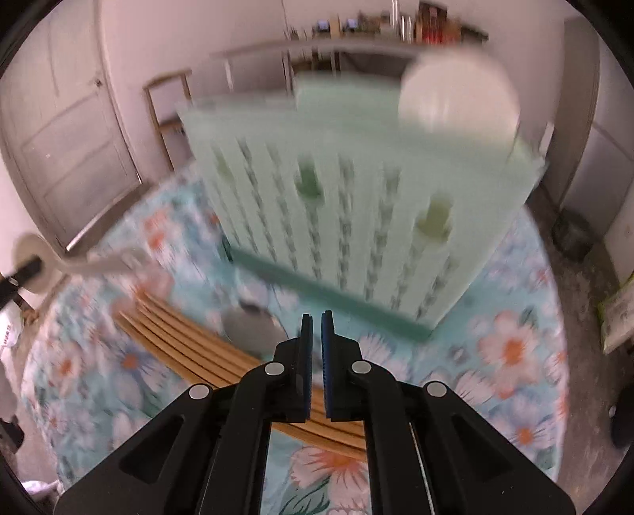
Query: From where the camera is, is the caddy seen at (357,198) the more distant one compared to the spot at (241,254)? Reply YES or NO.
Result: NO
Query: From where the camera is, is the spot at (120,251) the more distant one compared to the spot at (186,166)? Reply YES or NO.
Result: NO
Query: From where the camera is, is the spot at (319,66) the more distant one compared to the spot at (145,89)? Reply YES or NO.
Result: YES
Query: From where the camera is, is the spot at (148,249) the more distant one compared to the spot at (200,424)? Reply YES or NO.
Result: YES
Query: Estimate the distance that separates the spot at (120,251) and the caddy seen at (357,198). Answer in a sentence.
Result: I'd say 25.5 cm.
